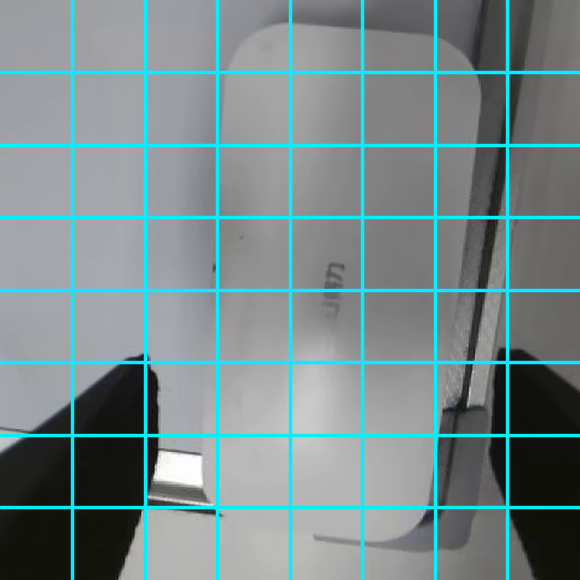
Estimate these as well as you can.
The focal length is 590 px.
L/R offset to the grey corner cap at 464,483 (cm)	4 to the right
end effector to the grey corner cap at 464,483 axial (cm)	4
